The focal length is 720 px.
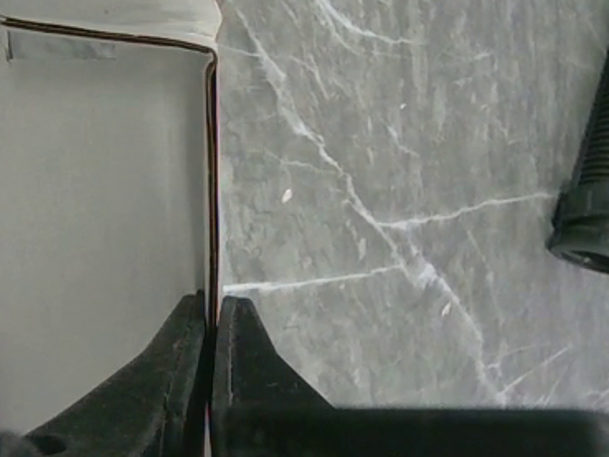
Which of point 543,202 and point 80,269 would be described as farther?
point 543,202

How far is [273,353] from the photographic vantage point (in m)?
0.109

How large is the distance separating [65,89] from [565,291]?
1.307ft

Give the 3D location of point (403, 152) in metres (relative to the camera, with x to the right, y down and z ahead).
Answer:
(0.042, -0.033, 0.314)

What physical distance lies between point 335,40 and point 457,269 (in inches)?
5.95

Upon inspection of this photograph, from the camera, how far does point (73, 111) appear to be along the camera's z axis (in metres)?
0.158

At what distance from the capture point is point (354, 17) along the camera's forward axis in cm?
27.3

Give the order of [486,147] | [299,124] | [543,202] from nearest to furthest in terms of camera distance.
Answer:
[299,124]
[486,147]
[543,202]

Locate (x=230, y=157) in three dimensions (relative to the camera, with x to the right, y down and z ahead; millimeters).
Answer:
(-25, -24, 239)

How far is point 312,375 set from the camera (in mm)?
297

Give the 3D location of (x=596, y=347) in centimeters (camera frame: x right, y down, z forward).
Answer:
(21.5, 8.8, 54.9)

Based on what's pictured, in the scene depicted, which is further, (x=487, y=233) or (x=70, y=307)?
(x=487, y=233)

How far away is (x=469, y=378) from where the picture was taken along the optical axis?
0.403m

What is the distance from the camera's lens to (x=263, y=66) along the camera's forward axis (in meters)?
0.242

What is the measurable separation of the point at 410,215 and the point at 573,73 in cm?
17.0

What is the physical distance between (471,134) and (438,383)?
0.129 meters

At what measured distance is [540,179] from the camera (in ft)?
1.383

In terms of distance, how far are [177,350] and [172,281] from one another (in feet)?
0.158

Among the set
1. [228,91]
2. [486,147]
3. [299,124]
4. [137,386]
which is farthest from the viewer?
[486,147]

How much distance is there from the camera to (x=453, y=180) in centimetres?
34.9

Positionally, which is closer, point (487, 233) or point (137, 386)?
point (137, 386)

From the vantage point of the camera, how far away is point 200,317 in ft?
0.424

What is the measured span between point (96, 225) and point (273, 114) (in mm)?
105
